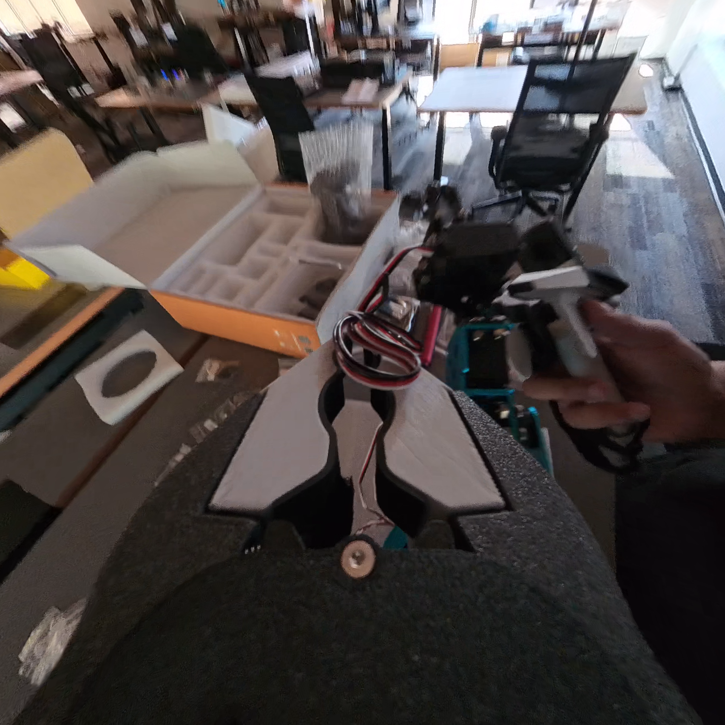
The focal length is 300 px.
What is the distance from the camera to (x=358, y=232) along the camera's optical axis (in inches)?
21.64

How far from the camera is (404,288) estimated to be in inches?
20.36

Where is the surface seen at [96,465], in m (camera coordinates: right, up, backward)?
(-0.352, -0.137, -0.403)

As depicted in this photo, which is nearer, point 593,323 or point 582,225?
point 593,323

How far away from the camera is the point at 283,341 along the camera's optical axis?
1.416ft

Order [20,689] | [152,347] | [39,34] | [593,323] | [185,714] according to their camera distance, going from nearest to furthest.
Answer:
[185,714], [593,323], [20,689], [152,347], [39,34]

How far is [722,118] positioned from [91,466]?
4440 millimetres

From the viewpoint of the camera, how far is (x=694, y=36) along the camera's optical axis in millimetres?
3332

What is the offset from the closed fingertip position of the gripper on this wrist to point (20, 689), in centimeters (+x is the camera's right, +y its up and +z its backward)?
(-31.3, -31.4, -12.6)

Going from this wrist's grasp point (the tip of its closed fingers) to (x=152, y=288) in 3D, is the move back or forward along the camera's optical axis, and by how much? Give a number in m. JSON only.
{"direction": "forward", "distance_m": 0.308}

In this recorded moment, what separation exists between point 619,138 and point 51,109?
7.268 m

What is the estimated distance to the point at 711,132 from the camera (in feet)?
8.421

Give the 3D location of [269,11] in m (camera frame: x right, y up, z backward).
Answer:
(-0.966, 3.643, -3.157)

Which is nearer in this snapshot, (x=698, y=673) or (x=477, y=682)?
(x=477, y=682)

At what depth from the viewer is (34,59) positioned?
14.044ft

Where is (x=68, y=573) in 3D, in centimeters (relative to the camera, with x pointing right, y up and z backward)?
(-31.7, -22.8, -32.8)

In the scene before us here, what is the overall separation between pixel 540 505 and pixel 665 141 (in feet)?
14.483

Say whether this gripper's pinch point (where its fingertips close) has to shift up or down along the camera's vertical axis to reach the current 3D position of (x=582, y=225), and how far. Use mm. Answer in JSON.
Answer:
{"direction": "up", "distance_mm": 995}

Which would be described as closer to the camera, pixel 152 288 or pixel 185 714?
pixel 185 714

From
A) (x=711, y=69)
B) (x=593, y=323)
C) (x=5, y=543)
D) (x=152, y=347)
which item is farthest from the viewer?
(x=711, y=69)

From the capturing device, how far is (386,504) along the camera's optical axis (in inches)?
3.02

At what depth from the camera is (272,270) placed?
0.480 metres

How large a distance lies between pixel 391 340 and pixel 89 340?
134.1cm

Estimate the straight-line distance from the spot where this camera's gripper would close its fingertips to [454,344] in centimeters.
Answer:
5.4

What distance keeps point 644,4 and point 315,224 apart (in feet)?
20.060

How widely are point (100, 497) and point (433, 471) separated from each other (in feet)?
1.552

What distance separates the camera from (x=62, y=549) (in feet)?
1.124
